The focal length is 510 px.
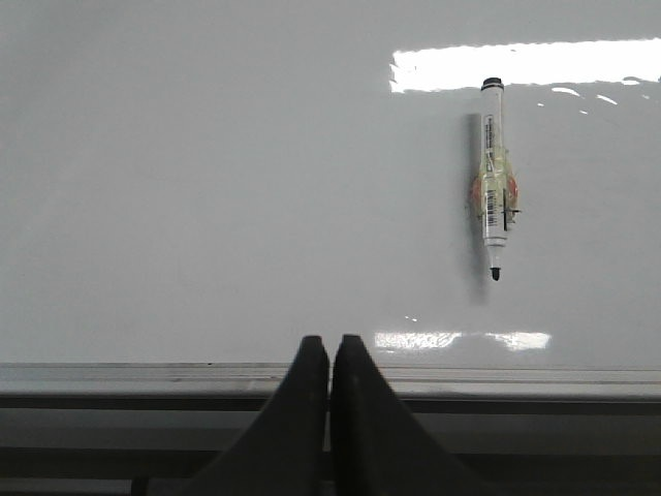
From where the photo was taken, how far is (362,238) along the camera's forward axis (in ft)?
1.128

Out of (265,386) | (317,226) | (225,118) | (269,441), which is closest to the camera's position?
(269,441)

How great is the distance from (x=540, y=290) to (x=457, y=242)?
61 mm

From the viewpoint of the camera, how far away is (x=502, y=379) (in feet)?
1.031

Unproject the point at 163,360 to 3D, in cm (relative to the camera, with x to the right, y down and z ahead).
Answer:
(-10.6, 8.4, 32.3)

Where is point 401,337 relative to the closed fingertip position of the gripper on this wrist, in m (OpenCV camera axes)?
(0.045, 0.037, 0.208)

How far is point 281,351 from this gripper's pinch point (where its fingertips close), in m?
0.214

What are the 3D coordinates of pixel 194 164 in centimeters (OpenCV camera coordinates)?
(-9.7, -4.4, 36.2)

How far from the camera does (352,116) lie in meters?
0.372

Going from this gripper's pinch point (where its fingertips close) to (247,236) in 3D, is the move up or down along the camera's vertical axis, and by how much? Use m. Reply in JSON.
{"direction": "up", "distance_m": 0.027}

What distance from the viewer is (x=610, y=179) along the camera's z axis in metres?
0.352

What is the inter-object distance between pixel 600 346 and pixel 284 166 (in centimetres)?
23.6

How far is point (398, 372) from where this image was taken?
0.317 meters

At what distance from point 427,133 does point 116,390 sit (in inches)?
10.48

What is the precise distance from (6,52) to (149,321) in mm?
243

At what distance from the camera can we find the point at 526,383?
1.029 ft

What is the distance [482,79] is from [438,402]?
231 mm

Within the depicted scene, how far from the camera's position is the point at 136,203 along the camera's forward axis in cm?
35.5

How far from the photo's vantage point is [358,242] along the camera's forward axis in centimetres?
34.3

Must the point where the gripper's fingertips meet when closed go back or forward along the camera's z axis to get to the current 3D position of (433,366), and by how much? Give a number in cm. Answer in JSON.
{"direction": "forward", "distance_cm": 20.3}

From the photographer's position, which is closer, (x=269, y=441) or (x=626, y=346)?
(x=269, y=441)

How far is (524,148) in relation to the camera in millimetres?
362

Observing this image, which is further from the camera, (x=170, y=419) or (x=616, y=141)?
(x=616, y=141)

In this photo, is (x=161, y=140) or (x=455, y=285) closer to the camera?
(x=455, y=285)

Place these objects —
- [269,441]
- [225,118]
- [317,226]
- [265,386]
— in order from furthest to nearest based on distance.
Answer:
[225,118]
[317,226]
[265,386]
[269,441]

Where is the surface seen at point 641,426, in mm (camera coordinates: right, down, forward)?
(199, 128, 329)

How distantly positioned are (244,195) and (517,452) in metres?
0.260
